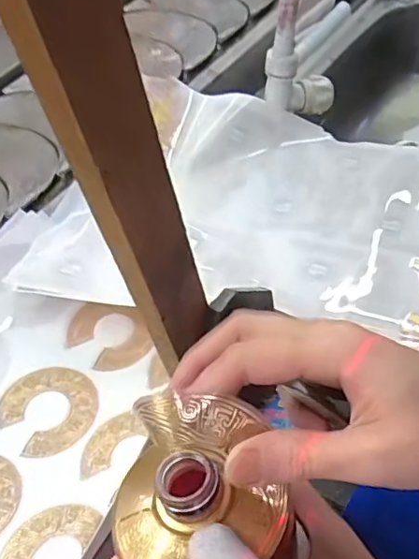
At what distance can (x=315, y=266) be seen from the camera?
52.8 cm

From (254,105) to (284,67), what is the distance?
0.180 ft

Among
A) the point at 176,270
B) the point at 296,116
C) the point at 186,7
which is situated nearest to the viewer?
the point at 176,270

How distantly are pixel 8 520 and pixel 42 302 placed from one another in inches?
7.98

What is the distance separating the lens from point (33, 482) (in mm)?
428

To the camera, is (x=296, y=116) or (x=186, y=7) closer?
(x=296, y=116)

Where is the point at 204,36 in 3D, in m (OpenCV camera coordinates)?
(0.003, -0.327, 0.811)

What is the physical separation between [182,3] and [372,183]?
461 millimetres

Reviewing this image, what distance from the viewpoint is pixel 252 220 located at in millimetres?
580

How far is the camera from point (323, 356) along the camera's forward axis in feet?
0.693

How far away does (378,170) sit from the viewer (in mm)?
611

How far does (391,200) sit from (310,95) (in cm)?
17.0

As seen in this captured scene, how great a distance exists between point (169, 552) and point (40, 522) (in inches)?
9.31

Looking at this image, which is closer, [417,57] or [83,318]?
[83,318]

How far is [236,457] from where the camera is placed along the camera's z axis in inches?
7.90

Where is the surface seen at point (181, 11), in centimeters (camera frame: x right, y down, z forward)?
(-2.9, -37.7, 85.9)

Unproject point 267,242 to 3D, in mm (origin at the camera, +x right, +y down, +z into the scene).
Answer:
(64, -35, 559)

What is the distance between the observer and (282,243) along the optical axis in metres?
0.555

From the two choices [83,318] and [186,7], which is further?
[186,7]

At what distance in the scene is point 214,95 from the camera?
68.3 centimetres

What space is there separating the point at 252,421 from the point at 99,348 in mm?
309

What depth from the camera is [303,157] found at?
2.090 ft

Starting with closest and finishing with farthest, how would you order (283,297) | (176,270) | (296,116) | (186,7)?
(176,270)
(283,297)
(296,116)
(186,7)
